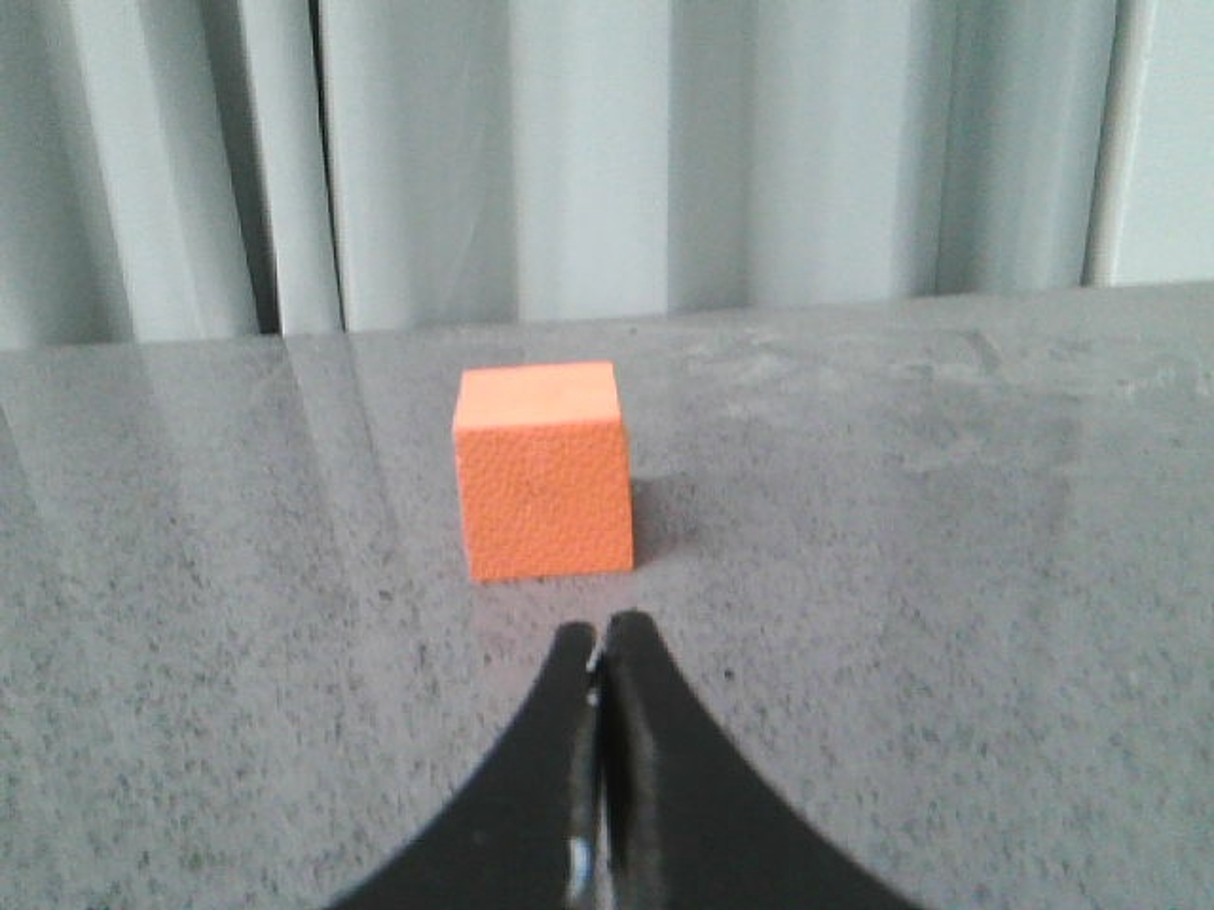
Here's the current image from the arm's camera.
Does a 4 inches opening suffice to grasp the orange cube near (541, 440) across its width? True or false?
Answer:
True
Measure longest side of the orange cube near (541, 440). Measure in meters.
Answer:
~0.08 meters
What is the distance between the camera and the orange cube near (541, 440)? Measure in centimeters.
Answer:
~32 centimeters
